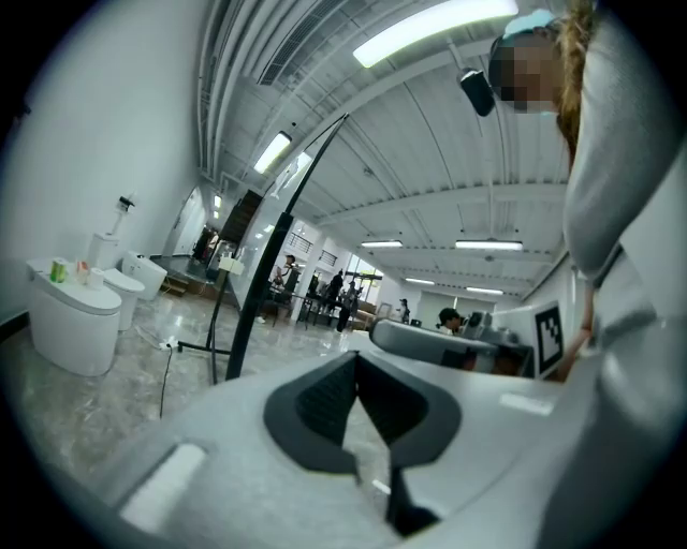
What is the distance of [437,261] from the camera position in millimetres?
4056

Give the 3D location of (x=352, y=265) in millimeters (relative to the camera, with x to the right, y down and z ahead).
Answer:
(80, -182, 4215)

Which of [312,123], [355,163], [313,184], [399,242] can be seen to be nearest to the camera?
[312,123]

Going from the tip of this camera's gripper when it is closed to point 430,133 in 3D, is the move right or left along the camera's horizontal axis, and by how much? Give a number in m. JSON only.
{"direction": "right", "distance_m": 0.820}

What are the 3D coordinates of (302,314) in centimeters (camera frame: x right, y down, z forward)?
(-122.8, 110.3, 404.1)

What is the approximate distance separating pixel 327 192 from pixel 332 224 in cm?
121.8

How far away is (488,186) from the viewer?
1477 millimetres

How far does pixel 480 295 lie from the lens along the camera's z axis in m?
3.834

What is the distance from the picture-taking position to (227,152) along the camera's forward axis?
2.245 metres

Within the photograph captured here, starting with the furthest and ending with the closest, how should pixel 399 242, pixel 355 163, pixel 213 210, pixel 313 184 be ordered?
1. pixel 213 210
2. pixel 399 242
3. pixel 313 184
4. pixel 355 163

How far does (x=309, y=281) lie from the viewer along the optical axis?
4.107m

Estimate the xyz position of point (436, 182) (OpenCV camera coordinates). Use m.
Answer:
(1.166, -1.209, 1.872)

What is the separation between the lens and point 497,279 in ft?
11.780

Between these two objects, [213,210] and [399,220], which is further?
[213,210]

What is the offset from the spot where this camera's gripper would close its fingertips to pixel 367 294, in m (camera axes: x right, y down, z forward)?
(0.455, 0.512, 3.998)

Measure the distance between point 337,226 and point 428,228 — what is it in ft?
7.496

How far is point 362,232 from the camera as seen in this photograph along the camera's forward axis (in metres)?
4.162

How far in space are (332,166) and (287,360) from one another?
2.747 meters

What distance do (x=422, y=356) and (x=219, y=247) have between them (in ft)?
15.301

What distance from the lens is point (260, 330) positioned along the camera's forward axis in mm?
2350

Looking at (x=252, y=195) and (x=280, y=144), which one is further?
(x=252, y=195)

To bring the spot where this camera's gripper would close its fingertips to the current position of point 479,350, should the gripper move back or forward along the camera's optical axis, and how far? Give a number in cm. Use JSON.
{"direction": "back", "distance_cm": 2.0}

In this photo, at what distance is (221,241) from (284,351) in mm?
3311

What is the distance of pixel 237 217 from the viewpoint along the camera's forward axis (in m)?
3.734

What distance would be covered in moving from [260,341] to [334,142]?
2816mm

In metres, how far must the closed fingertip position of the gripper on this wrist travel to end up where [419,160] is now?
2.241
